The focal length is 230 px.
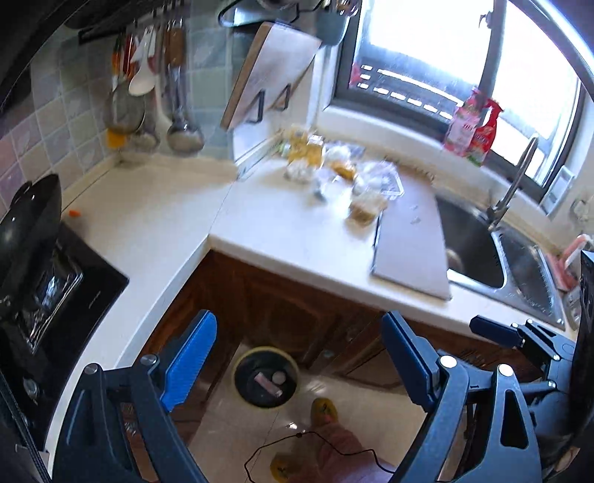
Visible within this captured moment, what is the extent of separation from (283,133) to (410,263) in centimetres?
55.3

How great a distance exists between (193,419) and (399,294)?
0.81 meters

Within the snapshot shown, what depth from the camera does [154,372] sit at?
65 millimetres

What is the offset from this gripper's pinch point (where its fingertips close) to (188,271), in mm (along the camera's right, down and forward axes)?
(-188, 1, 240)

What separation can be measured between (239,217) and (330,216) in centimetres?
18.4

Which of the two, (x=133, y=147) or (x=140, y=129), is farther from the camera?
(x=133, y=147)

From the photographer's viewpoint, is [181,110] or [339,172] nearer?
[181,110]

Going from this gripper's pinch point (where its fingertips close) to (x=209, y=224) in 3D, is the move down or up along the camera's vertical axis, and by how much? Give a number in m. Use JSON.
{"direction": "up", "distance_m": 0.086}

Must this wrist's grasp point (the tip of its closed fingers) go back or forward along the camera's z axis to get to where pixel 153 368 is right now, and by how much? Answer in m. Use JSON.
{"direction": "back", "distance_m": 0.065}

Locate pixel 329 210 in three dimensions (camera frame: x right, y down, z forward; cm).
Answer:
(7.2, -8.8, 48.0)

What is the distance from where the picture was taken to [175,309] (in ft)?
1.28

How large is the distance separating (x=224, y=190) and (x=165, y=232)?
171 millimetres

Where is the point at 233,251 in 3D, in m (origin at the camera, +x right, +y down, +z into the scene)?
(-0.114, 0.000, 0.410)

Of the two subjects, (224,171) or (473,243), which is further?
(473,243)

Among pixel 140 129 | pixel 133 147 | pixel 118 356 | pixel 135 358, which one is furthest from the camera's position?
pixel 133 147

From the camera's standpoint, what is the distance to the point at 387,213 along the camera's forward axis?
485mm

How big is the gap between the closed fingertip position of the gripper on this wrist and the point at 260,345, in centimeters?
82.1

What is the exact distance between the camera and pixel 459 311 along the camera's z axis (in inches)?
13.28

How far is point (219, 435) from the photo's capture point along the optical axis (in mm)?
692

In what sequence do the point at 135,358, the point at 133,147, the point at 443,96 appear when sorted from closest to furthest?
the point at 135,358, the point at 133,147, the point at 443,96

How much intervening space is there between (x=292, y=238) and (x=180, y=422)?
672 millimetres

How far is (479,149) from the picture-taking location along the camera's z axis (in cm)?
55.7

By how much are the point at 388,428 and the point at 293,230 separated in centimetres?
101.0

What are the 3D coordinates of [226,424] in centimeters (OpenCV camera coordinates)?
(-29.4, 73.4, 73.3)

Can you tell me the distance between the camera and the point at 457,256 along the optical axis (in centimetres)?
69.8

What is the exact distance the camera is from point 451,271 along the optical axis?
40.0 centimetres

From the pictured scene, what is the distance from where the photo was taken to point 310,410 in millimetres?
817
